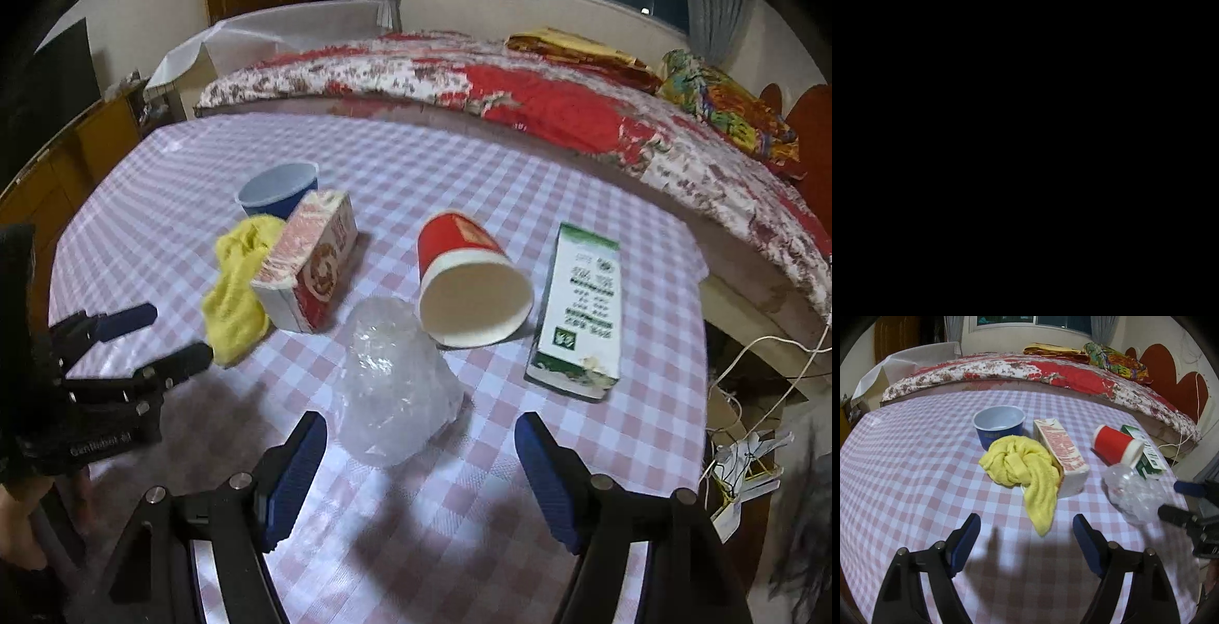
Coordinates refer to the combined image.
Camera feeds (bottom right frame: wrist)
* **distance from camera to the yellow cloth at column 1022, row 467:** 0.161 metres
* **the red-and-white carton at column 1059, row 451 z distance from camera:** 0.163 metres
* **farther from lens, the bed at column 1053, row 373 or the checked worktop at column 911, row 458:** the bed
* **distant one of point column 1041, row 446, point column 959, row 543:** point column 1041, row 446
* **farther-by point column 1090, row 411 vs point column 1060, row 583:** 0.237 metres
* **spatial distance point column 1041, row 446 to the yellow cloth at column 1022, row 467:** 0.038 metres
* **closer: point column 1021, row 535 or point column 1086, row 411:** point column 1021, row 535
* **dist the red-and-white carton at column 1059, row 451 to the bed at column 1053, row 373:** 0.410 metres
